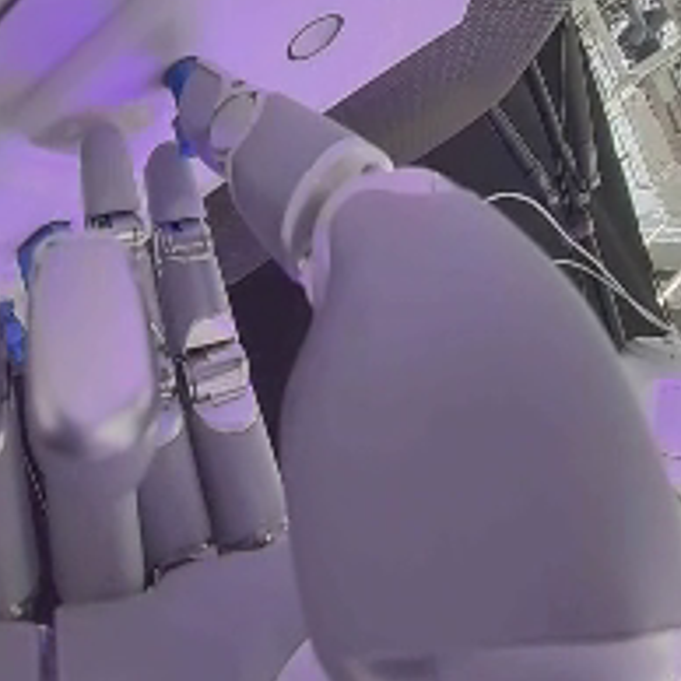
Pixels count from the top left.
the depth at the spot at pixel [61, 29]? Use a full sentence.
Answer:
The distance between the lens and the spot at pixel [61, 29] is 0.079 m.
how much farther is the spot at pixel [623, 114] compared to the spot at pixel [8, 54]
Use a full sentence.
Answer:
From the viewpoint, the spot at pixel [623, 114] is farther than the spot at pixel [8, 54] by approximately 3.129 m.
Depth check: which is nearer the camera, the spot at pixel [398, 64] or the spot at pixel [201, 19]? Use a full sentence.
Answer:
Checking the spot at pixel [398, 64] against the spot at pixel [201, 19], the one with less depth is the spot at pixel [201, 19].
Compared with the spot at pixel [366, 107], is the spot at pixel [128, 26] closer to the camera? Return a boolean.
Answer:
true
